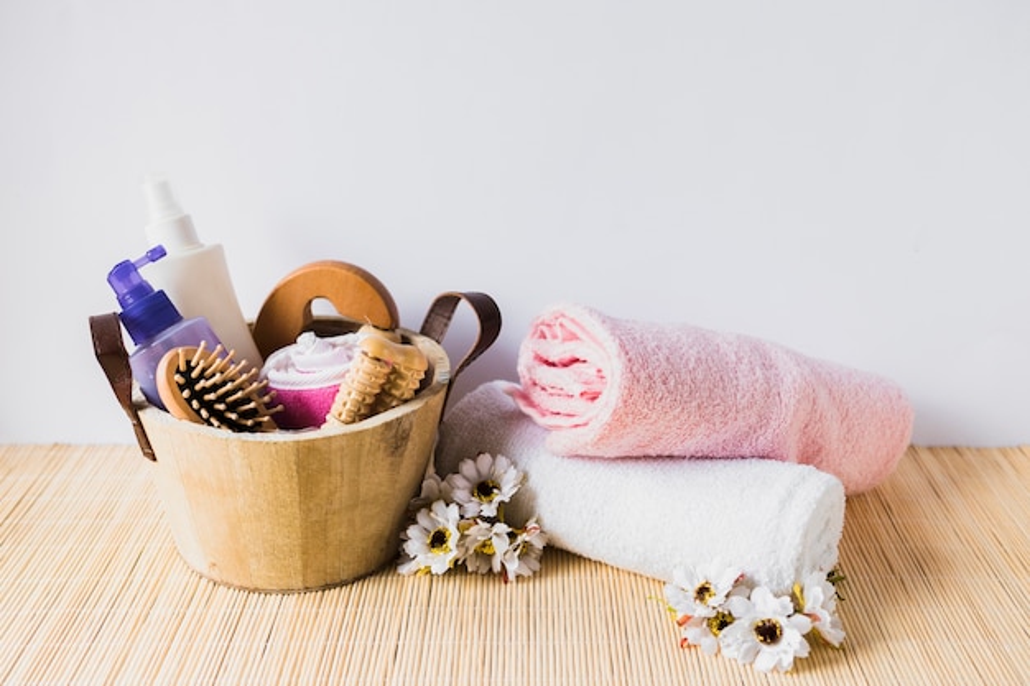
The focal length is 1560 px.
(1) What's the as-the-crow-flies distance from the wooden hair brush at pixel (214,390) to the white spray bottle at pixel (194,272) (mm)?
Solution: 101 millimeters
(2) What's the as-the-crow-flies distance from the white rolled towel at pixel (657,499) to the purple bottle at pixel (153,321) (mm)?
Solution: 361 millimeters
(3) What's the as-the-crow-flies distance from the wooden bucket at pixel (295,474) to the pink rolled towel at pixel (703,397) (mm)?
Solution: 280 millimeters
